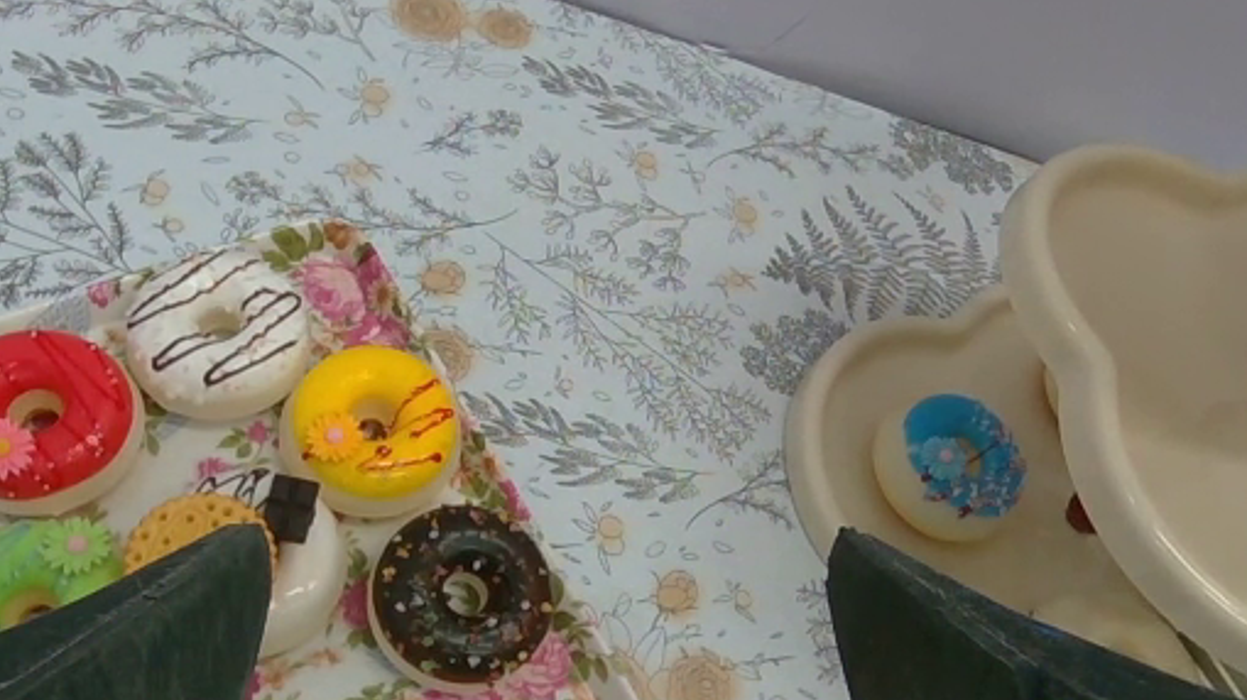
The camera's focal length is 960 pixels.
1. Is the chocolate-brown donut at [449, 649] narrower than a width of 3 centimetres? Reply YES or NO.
NO
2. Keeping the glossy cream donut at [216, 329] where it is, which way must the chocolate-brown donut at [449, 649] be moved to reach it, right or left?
left
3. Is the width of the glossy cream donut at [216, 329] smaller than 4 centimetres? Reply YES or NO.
NO
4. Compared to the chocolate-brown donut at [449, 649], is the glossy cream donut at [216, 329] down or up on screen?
up
